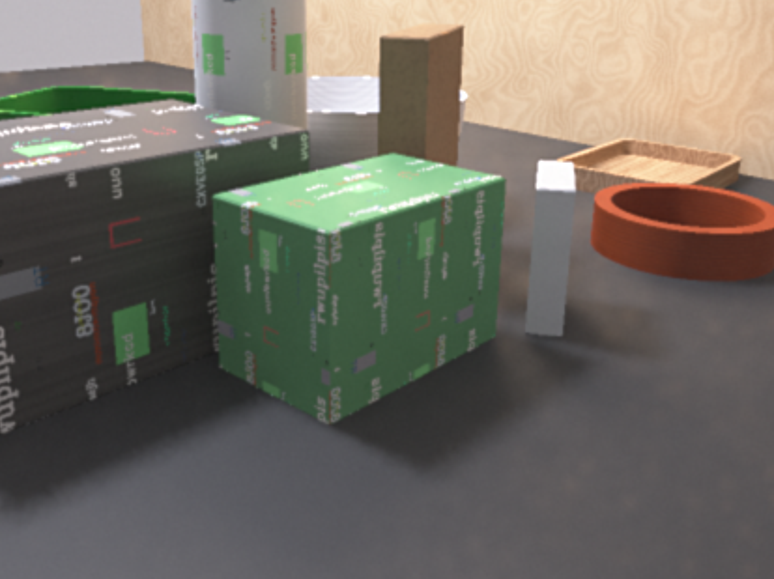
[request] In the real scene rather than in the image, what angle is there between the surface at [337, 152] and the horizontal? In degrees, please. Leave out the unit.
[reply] 75
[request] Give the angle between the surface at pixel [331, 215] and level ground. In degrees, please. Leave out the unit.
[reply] 0
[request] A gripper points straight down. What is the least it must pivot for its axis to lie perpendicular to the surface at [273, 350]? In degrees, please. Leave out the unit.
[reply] 90
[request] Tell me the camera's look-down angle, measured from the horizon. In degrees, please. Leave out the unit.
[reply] 22
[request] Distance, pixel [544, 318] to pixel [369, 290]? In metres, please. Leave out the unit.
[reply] 0.10
